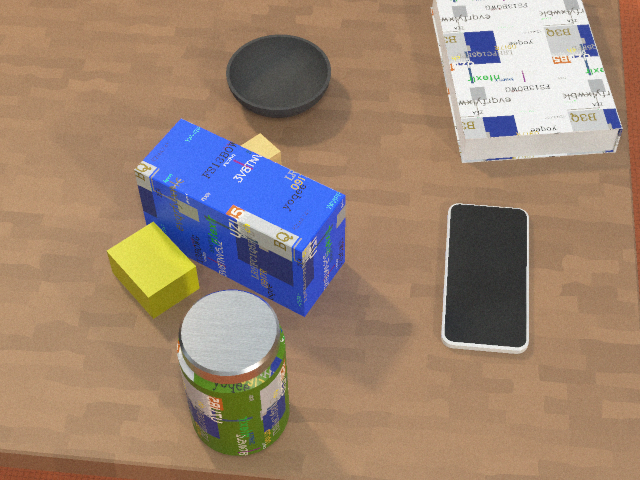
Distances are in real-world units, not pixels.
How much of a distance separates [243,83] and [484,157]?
23.4cm

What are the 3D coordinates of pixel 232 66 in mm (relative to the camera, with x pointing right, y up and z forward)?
(-80, 160, 1046)

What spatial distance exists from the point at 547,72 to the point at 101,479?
3.412 feet

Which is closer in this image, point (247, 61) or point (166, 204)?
point (166, 204)

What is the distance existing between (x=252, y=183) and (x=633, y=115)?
146.9 cm

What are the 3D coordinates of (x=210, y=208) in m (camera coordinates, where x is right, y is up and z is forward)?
(-0.084, 0.024, 0.870)

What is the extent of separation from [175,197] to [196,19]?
0.30 meters

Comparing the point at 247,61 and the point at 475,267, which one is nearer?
the point at 475,267

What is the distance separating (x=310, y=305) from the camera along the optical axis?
915 mm

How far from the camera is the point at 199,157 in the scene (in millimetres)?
897

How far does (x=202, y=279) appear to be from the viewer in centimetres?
93.8

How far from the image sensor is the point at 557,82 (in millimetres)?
1022

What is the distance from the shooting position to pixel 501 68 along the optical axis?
1033 mm

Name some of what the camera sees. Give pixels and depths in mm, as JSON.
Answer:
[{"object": "phone", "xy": [486, 279], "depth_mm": 926}, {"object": "jar", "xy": [234, 371], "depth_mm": 748}]

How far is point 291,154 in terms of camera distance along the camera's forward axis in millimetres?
1017

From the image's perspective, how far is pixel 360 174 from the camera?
3.291ft

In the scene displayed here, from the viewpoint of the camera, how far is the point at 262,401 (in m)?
0.78

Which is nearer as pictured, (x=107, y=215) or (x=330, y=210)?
(x=330, y=210)
